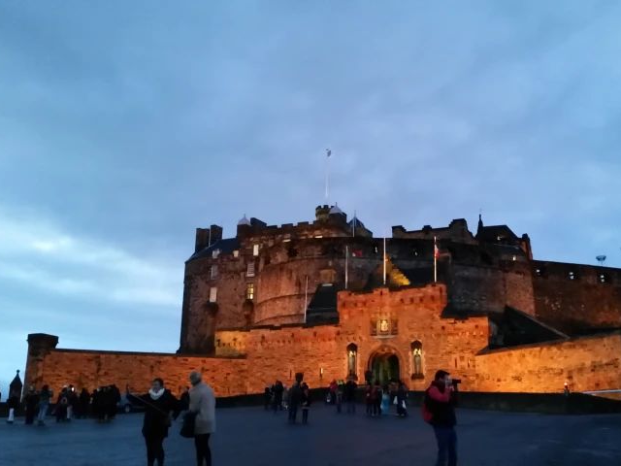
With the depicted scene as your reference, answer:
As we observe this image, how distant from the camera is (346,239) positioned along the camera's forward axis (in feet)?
126

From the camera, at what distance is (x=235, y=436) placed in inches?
396

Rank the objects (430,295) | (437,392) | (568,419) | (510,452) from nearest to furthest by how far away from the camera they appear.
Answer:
(437,392) < (510,452) < (568,419) < (430,295)

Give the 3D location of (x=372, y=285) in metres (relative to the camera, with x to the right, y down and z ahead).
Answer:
(3.37, 2.89, 32.93)

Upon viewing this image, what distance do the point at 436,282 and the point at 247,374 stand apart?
10.3 metres

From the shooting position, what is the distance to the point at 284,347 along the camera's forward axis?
2841 centimetres

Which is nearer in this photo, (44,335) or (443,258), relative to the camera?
(44,335)

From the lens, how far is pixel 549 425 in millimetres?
11039

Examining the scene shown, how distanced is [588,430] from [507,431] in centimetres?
133

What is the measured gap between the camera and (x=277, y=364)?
93.4 ft

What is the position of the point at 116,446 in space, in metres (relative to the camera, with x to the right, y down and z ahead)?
(-2.87, 3.16, 9.16)

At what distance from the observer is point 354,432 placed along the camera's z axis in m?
10.6

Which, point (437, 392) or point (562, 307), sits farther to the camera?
point (562, 307)

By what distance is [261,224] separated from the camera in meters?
54.1

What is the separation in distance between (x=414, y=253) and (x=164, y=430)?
105 feet

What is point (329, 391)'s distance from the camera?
20.6 m

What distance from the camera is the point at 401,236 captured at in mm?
48380

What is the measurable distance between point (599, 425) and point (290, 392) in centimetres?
604

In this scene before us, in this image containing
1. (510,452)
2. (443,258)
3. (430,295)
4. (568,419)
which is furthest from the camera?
(443,258)

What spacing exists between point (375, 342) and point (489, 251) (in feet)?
50.9

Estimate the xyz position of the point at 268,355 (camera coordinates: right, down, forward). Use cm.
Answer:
(-198, 581, 2884)

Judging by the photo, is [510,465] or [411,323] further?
[411,323]

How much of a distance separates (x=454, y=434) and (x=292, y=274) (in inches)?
1308
